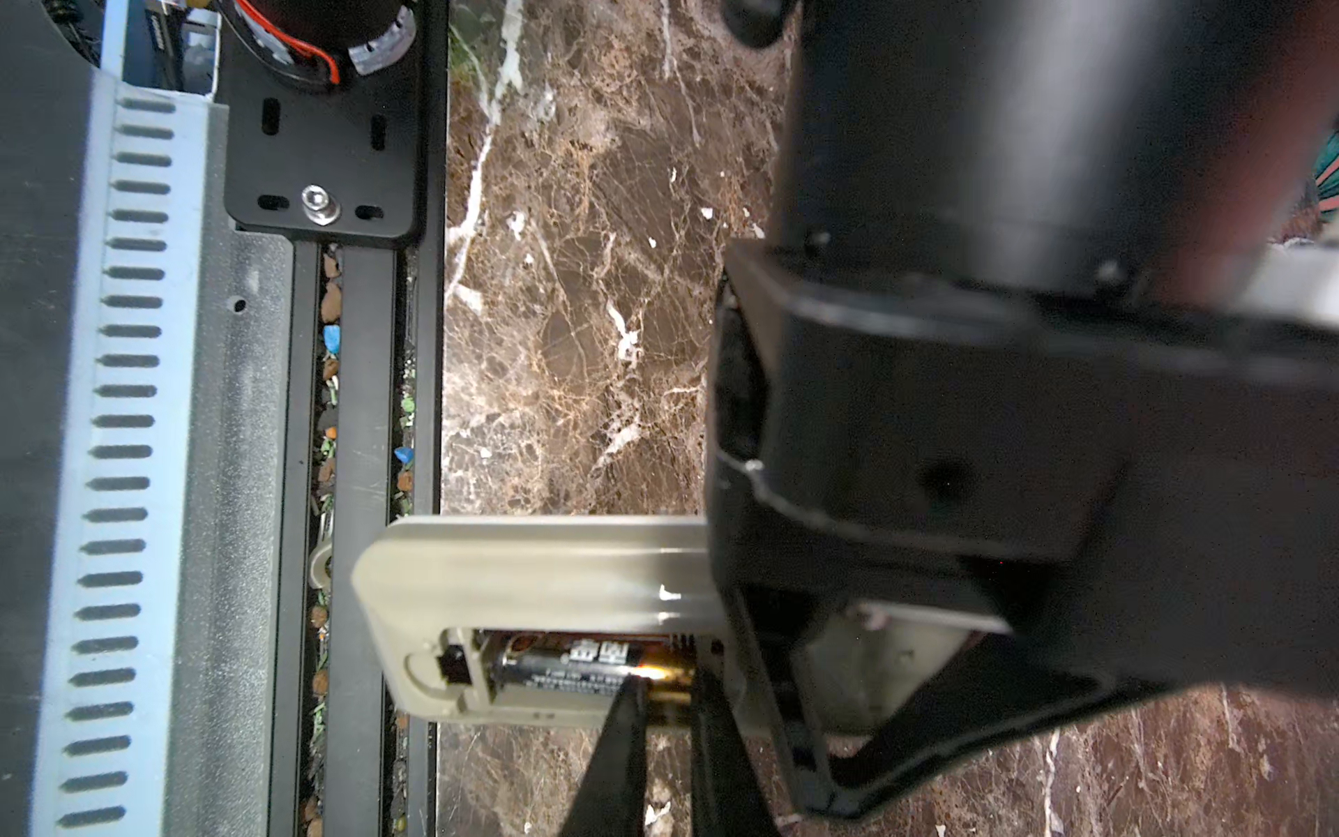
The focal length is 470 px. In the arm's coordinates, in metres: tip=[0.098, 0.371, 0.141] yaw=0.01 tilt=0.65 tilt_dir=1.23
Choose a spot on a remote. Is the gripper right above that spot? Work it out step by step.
Remote: pixel (535, 566)
Where the gripper would land: (658, 702)
Error right in the image ≈ -0.025 m
Error up in the image ≈ 0.025 m
Image right, in the arm's axes = (cos(yaw), sin(yaw)) = (cos(0.01), sin(0.01)) = (1.000, 0.010)
Image up, in the arm's axes = (-sin(yaw), cos(yaw)) = (-0.010, 1.000)
Move = error right * image right + error up * image up = -0.025 * (1.000, 0.010) + 0.025 * (-0.010, 1.000) = (-0.025, 0.025) m
Goal = tip + move = (0.098, 0.371) + (-0.025, 0.025) = (0.073, 0.396) m
Length of the move = sqrt((-0.025)^2 + 0.025^2) = 0.035 m
Lined up (within 0.02 m)? 0.035 >= 0.02, so no
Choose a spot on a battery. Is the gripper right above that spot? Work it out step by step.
Battery: pixel (572, 663)
Where the gripper would land: (658, 702)
Error right in the image ≈ -0.016 m
Error up in the image ≈ 0.006 m
Image right, in the arm's axes = (cos(yaw), sin(yaw)) = (cos(0.01), sin(0.01)) = (1.000, 0.010)
Image up, in the arm's axes = (-sin(yaw), cos(yaw)) = (-0.010, 1.000)
Move = error right * image right + error up * image up = -0.016 * (1.000, 0.010) + 0.006 * (-0.010, 1.000) = (-0.016, 0.006) m
Goal = tip + move = (0.098, 0.371) + (-0.016, 0.006) = (0.082, 0.377) m
Length of the move = sqrt((-0.016)^2 + 0.006^2) = 0.017 m
Lined up (within 0.02 m)? 0.017 < 0.02, so yes
